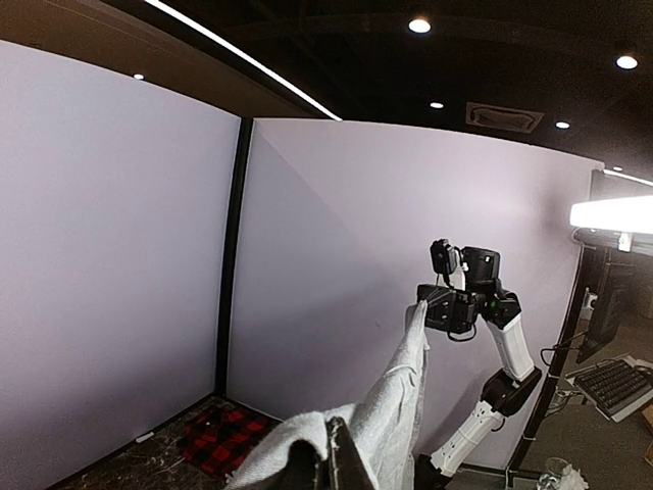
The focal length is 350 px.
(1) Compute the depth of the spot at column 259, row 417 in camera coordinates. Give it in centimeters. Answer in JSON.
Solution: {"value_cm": 105.1}
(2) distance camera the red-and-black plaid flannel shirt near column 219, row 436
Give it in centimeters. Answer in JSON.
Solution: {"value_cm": 84.7}
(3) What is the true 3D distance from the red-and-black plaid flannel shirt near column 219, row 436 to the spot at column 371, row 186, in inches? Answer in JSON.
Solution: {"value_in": 31.7}
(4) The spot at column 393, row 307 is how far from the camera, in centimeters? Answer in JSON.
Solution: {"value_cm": 92.2}
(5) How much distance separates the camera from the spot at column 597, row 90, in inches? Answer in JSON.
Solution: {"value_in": 89.3}
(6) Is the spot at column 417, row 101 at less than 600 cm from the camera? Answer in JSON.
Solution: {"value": true}
